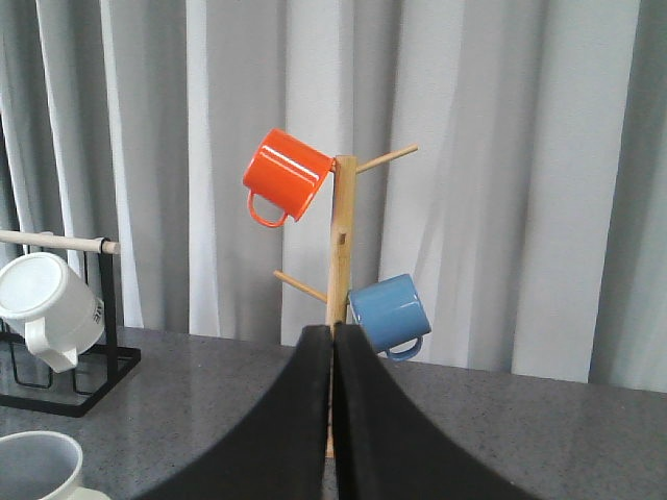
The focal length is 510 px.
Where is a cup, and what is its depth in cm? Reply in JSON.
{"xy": [286, 172], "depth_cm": 48.8}
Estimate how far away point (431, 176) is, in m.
0.627
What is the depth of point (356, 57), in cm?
63.0
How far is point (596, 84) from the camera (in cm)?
56.9
